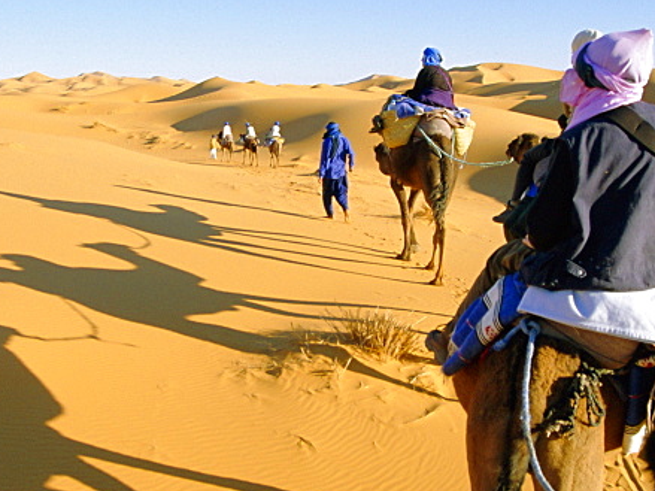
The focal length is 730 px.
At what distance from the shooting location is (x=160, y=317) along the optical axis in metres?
8.03

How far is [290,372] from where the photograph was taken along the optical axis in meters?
6.73

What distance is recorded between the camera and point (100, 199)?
46.4ft

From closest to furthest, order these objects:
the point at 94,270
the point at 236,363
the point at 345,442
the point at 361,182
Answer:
the point at 345,442 < the point at 236,363 < the point at 94,270 < the point at 361,182

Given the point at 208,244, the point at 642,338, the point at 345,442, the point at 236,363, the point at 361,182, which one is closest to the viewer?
the point at 642,338

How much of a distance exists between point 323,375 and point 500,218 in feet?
9.37

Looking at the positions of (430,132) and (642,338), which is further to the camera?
(430,132)

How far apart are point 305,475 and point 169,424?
1.25 m

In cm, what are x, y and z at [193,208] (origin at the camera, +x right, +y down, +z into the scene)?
(-276, -72, 1484)

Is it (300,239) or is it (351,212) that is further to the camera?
(351,212)

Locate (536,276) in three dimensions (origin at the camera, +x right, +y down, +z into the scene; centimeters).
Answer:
(79, 13, 293)

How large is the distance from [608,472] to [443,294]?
4.22 meters

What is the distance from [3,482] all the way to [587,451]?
12.6 ft

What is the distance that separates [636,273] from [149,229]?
33.4ft

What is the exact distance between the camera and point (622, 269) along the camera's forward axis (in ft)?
9.35

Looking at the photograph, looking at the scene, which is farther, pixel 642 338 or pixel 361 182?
pixel 361 182

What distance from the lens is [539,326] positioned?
9.68ft

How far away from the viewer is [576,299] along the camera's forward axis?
288cm

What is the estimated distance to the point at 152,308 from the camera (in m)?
8.29

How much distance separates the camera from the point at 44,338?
276 inches

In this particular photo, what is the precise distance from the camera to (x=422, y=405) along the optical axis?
21.2 feet

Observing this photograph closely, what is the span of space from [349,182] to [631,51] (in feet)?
68.8

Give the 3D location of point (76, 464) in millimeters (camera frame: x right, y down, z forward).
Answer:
(-1847, 1607, 5070)
